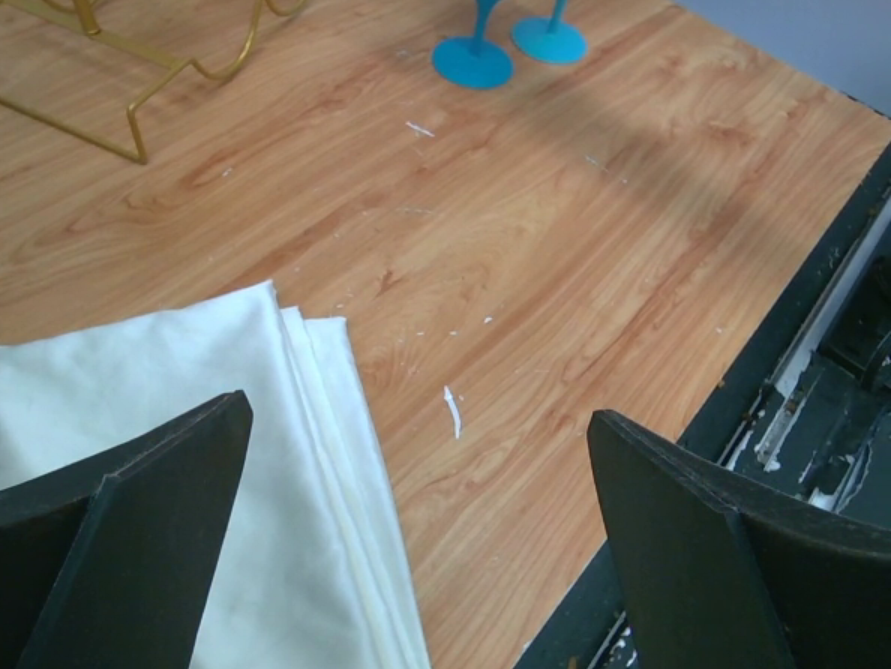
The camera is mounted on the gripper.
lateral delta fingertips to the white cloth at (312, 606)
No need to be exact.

5 cm left.

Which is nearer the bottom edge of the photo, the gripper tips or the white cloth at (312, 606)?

The white cloth at (312, 606).

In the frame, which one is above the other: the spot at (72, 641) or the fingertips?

The fingertips.

